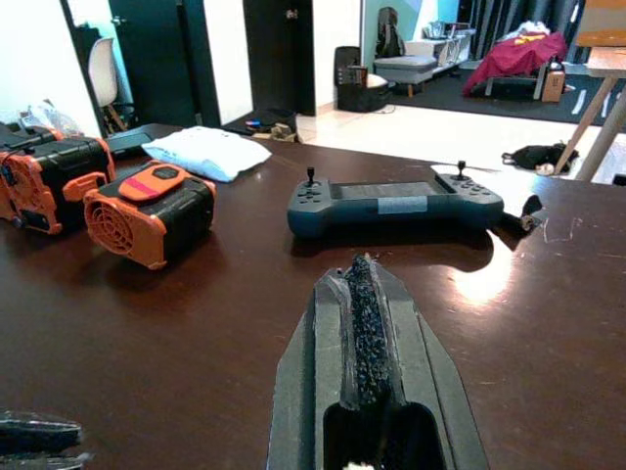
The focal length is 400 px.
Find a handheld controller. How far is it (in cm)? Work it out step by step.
Position in the image: (320, 205)
Opposite edges: (290, 203), (497, 195)
Span in pixels = sqrt((497 - 290)^2 + (203 - 195)^2) = 207 px
Physical span: about 20.3 cm
Distance from the camera = focal length * physical span / span in pixels = 400 * 20.3 / 207 = 39.2 cm
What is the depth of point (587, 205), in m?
0.45
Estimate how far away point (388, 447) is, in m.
0.07
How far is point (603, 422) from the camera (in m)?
0.22
